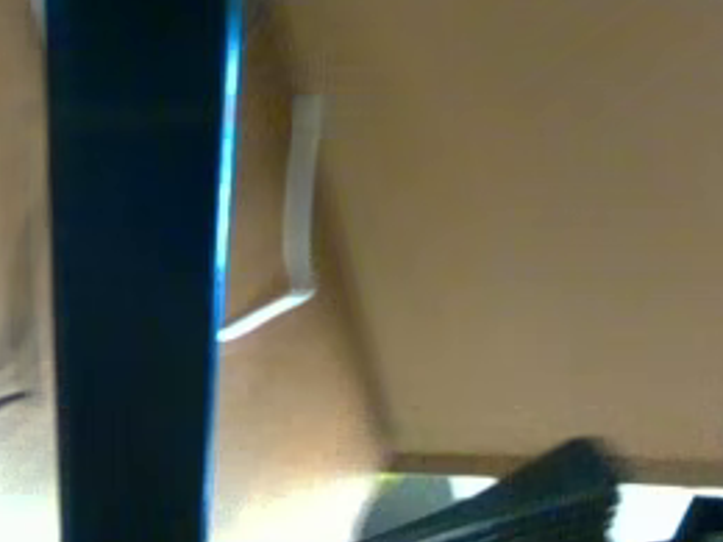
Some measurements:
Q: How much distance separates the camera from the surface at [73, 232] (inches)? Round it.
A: approx. 2 inches
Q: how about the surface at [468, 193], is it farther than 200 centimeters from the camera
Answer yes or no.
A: no
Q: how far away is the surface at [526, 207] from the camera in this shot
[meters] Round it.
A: approx. 0.94 meters
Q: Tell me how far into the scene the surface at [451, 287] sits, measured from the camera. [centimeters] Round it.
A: approx. 100 centimeters
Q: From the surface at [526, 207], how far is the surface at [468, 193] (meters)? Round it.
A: approx. 0.06 meters
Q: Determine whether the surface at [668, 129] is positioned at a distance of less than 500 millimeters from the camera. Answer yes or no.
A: no
